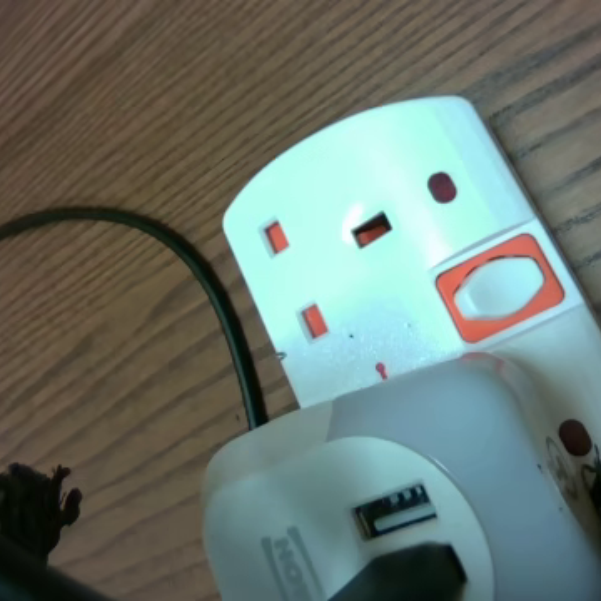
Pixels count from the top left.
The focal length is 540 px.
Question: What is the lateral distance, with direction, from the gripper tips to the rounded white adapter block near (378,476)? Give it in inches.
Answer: Right 0.3 inches.

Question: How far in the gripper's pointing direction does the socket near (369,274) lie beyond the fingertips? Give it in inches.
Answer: About 1.5 inches.

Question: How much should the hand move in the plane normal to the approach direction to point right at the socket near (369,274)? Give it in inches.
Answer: Right 0.4 inches / up 1.0 inches.

